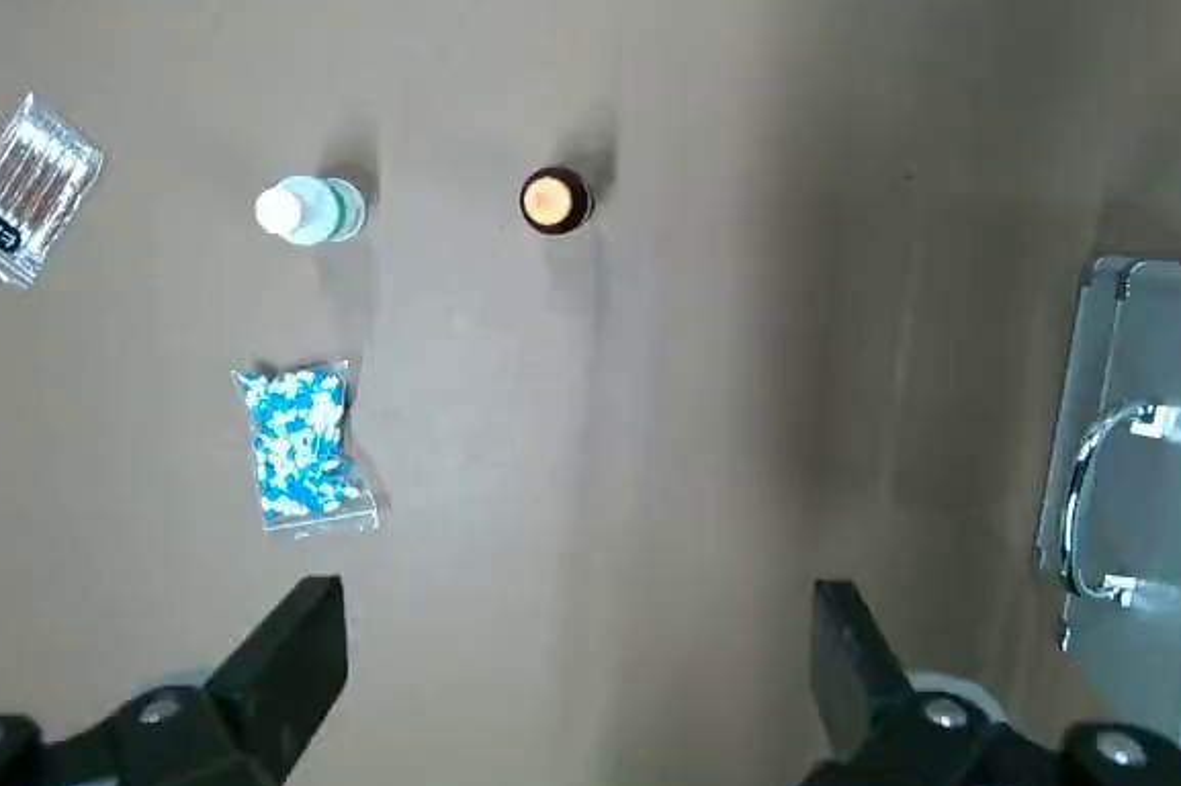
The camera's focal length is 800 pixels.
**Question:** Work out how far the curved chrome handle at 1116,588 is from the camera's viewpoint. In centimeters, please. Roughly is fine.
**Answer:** About 42 centimeters from the camera.

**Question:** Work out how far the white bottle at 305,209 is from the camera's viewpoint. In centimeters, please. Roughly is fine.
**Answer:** About 51 centimeters from the camera.

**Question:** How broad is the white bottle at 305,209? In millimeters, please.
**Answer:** It measures about 44 millimeters.

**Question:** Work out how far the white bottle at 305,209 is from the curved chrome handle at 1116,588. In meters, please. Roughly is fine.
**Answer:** About 0.52 meters.

